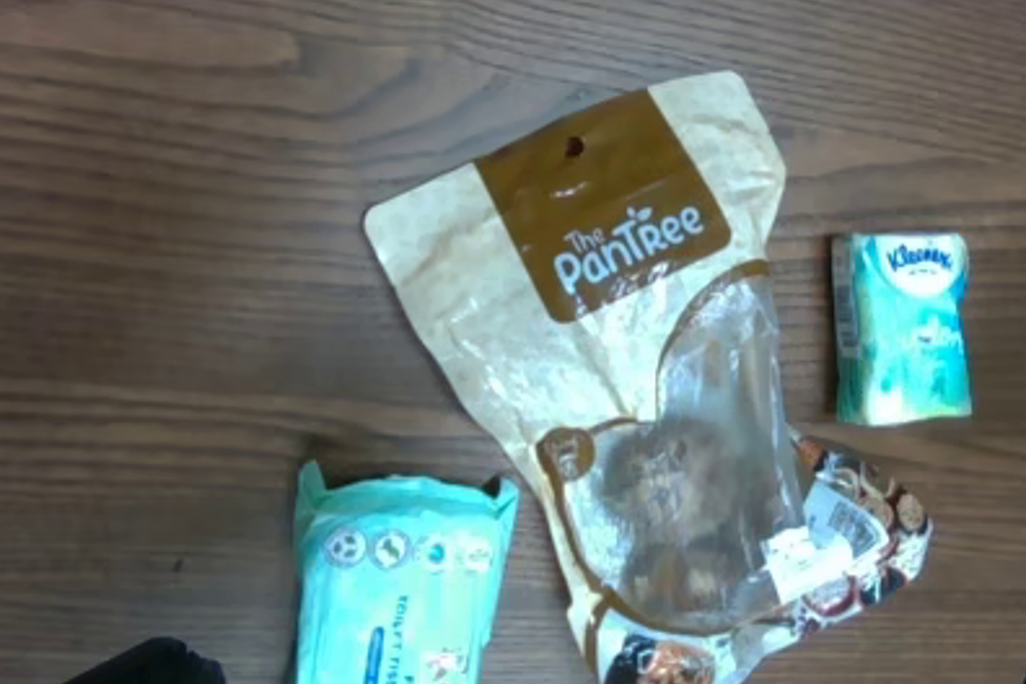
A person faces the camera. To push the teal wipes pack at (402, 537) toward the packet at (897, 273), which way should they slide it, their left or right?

left

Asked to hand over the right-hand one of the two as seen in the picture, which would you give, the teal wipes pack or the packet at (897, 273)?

the packet

